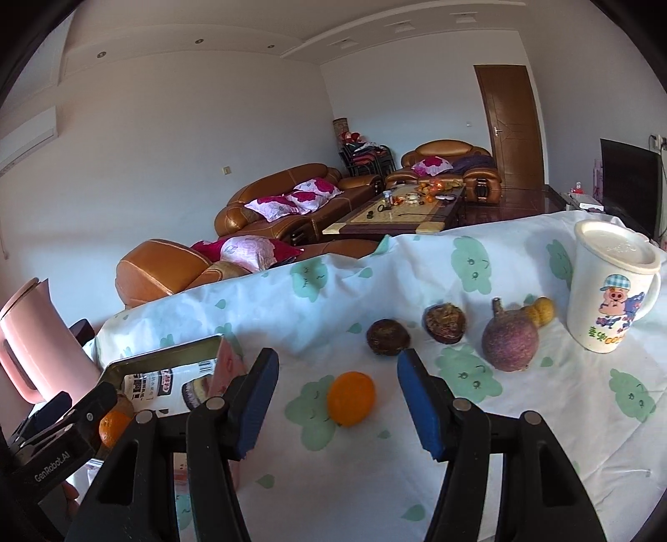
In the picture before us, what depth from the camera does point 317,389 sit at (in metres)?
0.208

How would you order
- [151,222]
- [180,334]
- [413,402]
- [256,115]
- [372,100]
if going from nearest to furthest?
[413,402]
[180,334]
[151,222]
[256,115]
[372,100]

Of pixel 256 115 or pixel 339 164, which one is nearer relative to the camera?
pixel 256 115

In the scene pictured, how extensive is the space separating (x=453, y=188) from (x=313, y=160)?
2.393 meters

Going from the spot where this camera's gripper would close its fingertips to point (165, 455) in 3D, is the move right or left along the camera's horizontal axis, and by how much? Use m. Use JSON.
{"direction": "left", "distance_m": 0.055}

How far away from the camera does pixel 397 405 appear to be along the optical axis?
0.580 ft

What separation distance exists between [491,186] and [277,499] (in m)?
3.371

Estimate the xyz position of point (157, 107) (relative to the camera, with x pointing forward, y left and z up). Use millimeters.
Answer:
(1627, 1817, 1829)

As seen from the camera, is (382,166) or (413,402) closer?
(413,402)

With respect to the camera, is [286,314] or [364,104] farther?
[364,104]

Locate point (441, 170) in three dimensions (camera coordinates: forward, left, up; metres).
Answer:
(2.892, -1.370, 1.522)

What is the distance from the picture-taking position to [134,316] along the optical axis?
0.306 meters

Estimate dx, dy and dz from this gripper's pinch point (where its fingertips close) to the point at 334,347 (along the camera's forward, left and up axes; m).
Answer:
(0.118, 0.003, -0.023)

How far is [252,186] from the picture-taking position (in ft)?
8.358

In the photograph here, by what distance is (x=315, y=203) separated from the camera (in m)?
2.585

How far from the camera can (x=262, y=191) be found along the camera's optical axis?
8.466 ft

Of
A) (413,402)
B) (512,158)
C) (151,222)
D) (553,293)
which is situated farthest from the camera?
(512,158)

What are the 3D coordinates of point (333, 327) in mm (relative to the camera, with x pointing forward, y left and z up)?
(249, 3, -39)

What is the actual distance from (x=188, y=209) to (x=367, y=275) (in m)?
2.583

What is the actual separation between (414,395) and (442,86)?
4502mm

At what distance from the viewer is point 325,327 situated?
249 mm

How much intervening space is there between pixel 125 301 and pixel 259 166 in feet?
7.324

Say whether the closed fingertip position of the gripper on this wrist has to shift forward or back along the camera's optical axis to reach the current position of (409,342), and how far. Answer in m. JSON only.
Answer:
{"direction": "forward", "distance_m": 0.089}

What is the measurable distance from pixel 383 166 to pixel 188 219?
2.926 metres

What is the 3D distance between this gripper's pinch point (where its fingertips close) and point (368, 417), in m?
0.079

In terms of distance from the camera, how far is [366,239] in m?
1.500

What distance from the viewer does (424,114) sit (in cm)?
324.0
